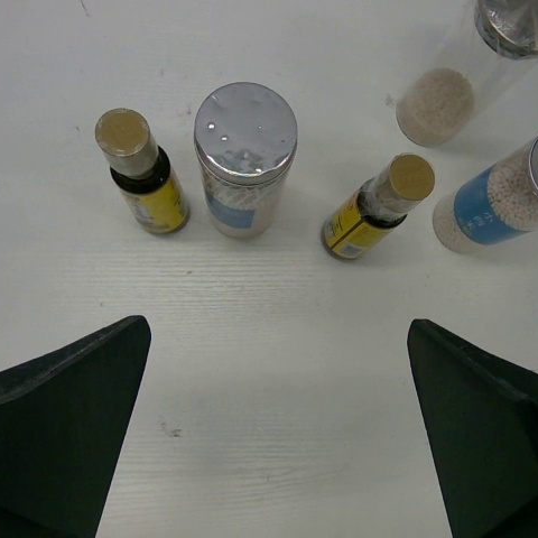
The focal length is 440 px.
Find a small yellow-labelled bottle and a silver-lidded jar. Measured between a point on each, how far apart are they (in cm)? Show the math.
Small yellow-labelled bottle: pixel (140, 170), depth ≈ 24.4 cm
Silver-lidded jar: pixel (246, 123), depth ≈ 23.7 cm
Gap in the image plane ≈ 6.4 cm
Depth gap = 24.4 − 23.7 = 0.7 cm
Total distance = √(gap in the image plane² + depth gap²) = √(6.4² + 0.7²) = 6.4 cm
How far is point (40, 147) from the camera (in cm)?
36.3
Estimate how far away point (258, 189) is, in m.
0.255
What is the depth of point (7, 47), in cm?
37.1
